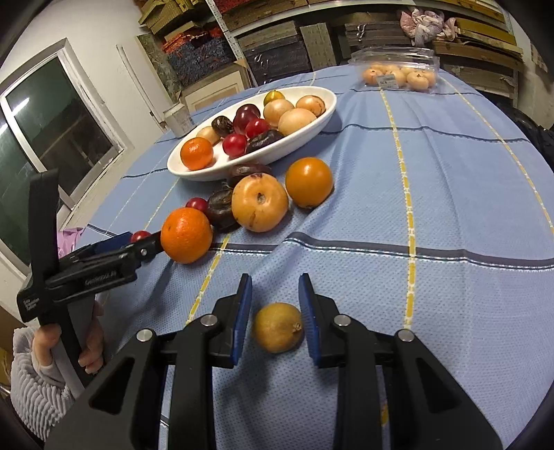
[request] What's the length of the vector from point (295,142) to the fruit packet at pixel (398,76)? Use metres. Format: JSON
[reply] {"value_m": 0.283}
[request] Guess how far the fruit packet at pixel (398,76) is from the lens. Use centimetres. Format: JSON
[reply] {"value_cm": 25.8}
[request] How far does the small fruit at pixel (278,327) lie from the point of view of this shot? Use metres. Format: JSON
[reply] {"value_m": 0.101}
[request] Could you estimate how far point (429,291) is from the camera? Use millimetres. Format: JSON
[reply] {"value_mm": 97}
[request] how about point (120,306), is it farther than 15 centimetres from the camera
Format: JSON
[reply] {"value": true}
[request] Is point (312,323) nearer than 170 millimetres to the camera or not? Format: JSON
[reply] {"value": true}
